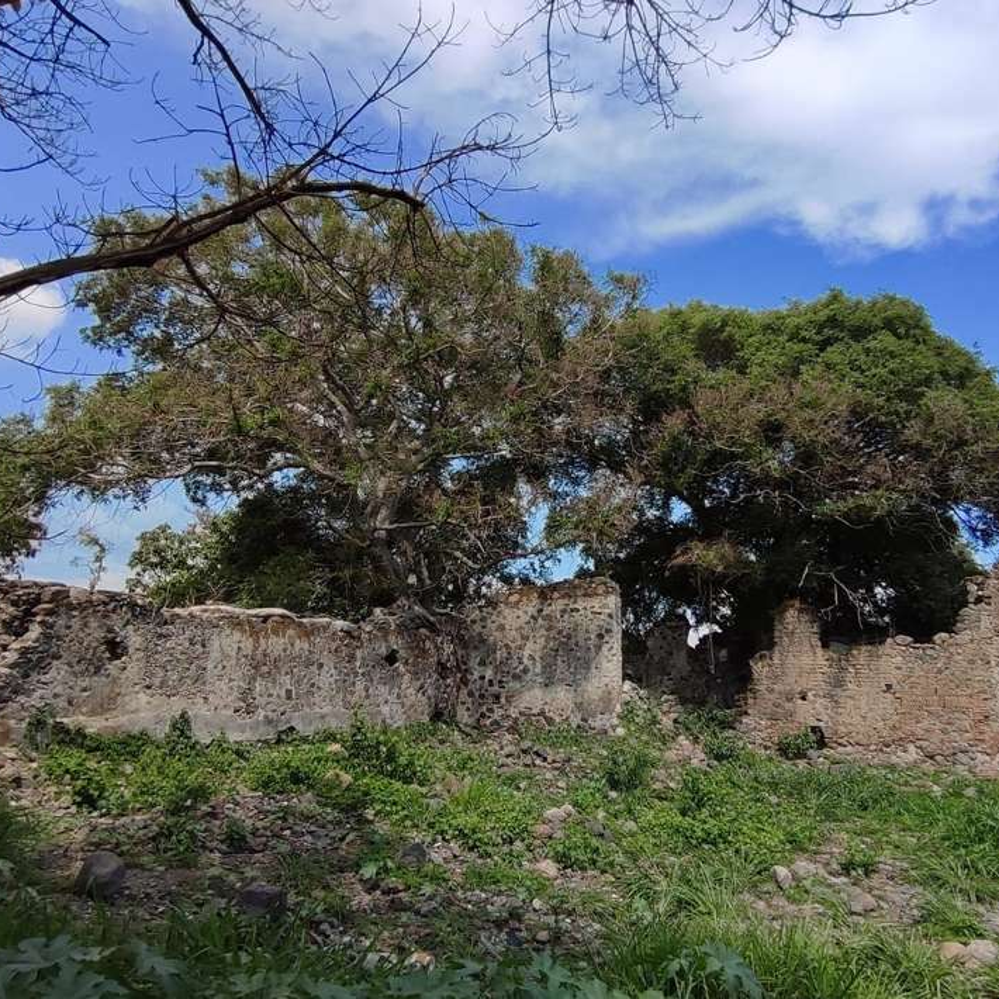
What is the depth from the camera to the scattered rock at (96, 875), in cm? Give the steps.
Opposite edges: (75, 876), (127, 876)
Actual size across the line of sight ~ 25.1 cm
Apparent size = 127 - 75 = 52 px
Focal length ~ 880 px
Depth = focal length * actual size / apparent size = 880 * 25.1 / 52 = 424.8 cm
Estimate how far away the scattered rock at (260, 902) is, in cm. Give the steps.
Opposite edges: (234, 899), (287, 903)
Actual size across the line of sight ~ 25.4 cm
Apparent size = sqrt((287 - 234)**2 + (903 - 899)**2) = 53 px
Depth = focal length * actual size / apparent size = 880 * 25.4 / 53 = 421.7 cm
